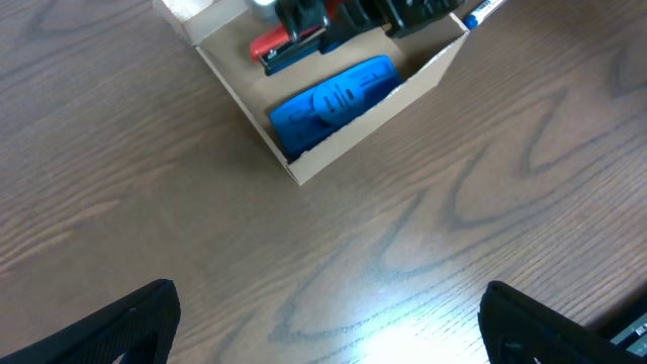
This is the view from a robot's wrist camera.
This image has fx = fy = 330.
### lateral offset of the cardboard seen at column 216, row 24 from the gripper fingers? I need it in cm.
Left: 13.1 centimetres

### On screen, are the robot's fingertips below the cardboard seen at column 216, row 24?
Yes

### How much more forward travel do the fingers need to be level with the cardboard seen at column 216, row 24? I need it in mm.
364 millimetres

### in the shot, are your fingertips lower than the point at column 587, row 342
No

